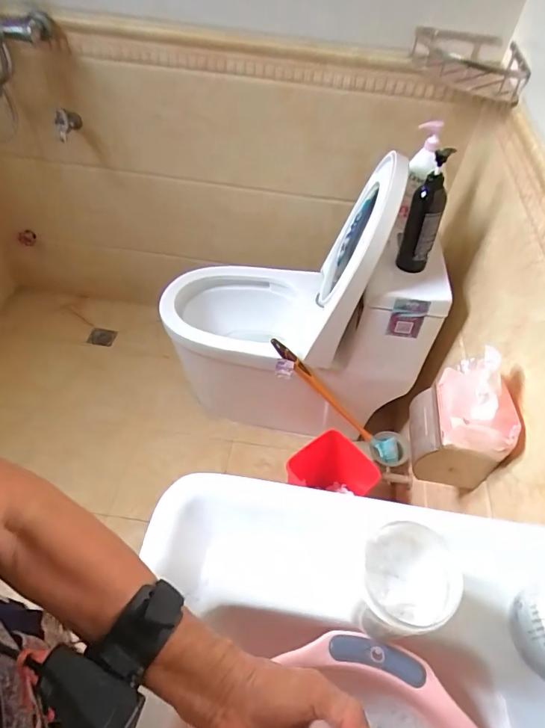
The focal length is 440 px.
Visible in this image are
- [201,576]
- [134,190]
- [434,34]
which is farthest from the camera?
[134,190]

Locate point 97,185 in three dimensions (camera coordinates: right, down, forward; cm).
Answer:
(-48.0, -48.8, 121.7)

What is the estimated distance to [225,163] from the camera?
1200mm

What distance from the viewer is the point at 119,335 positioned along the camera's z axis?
1.563 meters

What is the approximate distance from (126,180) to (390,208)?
0.721 m

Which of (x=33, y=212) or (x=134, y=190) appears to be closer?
(x=134, y=190)

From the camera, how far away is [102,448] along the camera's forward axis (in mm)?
1426

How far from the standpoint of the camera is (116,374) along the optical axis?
152.0 centimetres

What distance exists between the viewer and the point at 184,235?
132.3 centimetres

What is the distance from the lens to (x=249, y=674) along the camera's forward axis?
1.010 ft

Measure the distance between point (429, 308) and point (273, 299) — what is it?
0.490 meters

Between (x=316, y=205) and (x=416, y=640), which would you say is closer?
(x=416, y=640)

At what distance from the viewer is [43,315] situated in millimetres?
1575

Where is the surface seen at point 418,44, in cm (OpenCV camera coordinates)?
(28.5, -62.2, 86.6)

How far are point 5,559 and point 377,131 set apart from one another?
1061 mm

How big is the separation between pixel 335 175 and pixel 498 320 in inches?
21.97

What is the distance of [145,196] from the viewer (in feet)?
3.997

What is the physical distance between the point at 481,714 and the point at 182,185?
117.5 centimetres

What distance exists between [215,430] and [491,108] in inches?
43.02

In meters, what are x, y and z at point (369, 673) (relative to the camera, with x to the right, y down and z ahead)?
(0.089, 0.282, 0.405)

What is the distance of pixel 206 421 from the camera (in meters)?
1.413

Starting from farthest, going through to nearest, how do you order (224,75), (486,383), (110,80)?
1. (110,80)
2. (224,75)
3. (486,383)

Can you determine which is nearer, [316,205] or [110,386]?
[316,205]
